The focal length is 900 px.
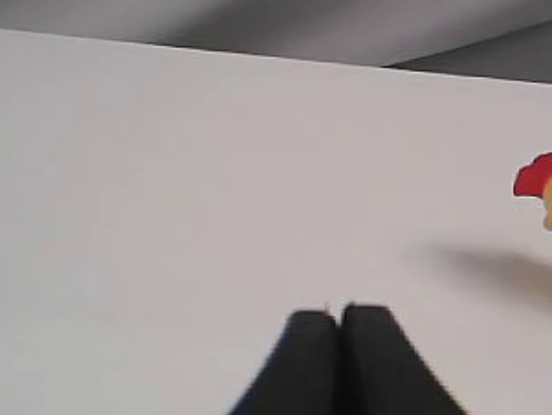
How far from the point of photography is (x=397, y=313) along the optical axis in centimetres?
41.9

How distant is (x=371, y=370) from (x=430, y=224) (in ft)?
1.276

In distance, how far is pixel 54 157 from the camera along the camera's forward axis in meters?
0.531

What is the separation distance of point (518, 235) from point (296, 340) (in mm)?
387

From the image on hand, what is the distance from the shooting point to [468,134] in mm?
566

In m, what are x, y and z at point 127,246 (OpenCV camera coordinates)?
(-0.074, 0.020, 0.459)

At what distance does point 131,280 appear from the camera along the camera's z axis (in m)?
0.437

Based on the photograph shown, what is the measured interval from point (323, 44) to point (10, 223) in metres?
0.465

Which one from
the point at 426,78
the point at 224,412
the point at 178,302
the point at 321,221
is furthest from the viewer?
the point at 426,78

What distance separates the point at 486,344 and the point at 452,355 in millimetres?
18

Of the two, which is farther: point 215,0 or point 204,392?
point 215,0

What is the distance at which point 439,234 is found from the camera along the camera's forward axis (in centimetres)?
47.3

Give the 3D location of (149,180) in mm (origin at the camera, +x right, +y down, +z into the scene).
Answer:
(-71, -15, 511)

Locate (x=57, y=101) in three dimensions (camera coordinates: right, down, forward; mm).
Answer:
(-140, -68, 588)

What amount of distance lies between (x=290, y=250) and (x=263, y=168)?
3.26 inches

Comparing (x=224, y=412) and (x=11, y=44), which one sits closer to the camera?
(x=224, y=412)

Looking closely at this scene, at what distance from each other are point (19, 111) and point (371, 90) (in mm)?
230

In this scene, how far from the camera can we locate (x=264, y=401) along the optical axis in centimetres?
9.1

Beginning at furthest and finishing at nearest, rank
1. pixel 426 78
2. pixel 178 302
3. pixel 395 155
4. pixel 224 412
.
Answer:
pixel 426 78, pixel 395 155, pixel 178 302, pixel 224 412

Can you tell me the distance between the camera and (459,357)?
395 mm

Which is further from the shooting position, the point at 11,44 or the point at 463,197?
the point at 11,44

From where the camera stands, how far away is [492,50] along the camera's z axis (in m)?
0.847

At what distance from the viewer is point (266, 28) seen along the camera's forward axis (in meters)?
0.855
